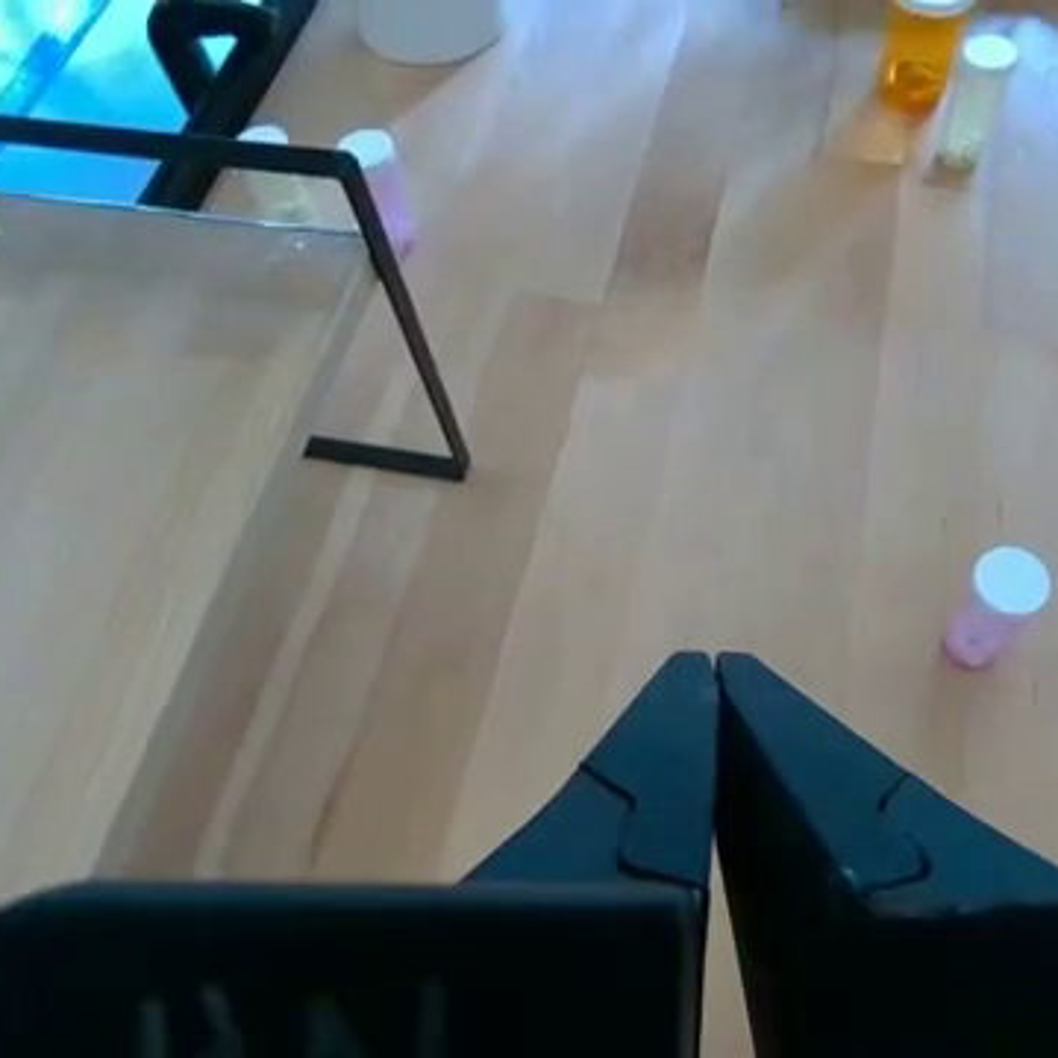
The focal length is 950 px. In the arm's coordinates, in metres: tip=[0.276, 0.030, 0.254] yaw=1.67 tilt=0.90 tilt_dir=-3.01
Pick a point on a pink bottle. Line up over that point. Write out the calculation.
Pink bottle: at (991, 606)
Going straight down, the gripper lands at: (684, 982)
Error right in the picture ≈ 0.110 m
Error up in the picture ≈ 0.112 m
Picture right, in the arm's axes = (cos(yaw), sin(yaw)) = (cos(1.67), sin(1.67)) = (-0.099, 0.995)
Picture up, in the arm's axes = (-sin(yaw), cos(yaw)) = (-0.995, -0.099)
Move = error right * picture right + error up * picture up = 0.110 * (-0.099, 0.995) + 0.112 * (-0.995, -0.099) = (-0.122, 0.098) m
New position = tip + move = (0.276, 0.030) + (-0.122, 0.098) = (0.154, 0.128) m
Distance to move = sqrt((-0.122)^2 + 0.098^2) = 0.156 m
Lined up before the move (within 0.02 m)? 0.156 >= 0.02, so no
